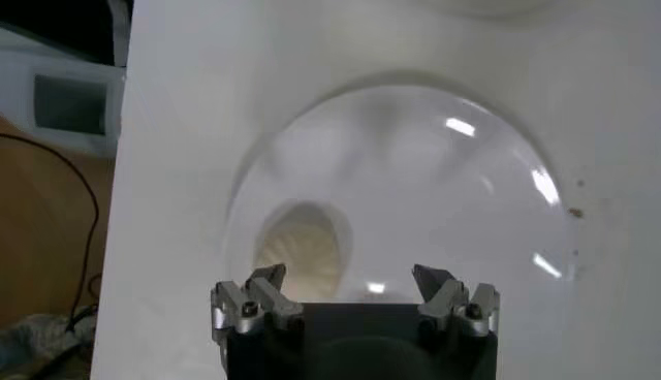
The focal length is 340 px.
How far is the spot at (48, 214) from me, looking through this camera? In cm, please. 104.7 cm.
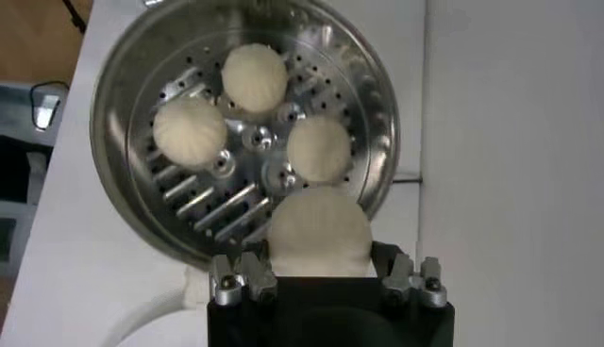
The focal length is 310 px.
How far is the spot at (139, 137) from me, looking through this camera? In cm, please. 34.2 cm.
